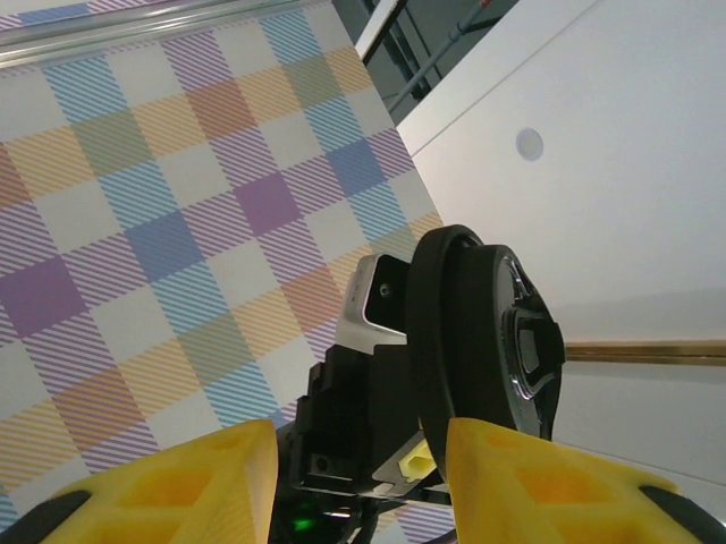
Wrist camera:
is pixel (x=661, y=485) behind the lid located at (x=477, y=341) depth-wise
no
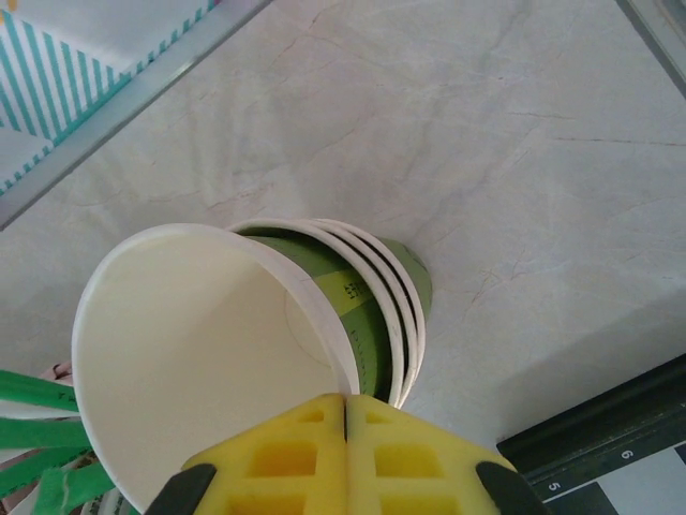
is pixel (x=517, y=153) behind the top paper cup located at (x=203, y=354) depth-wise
yes
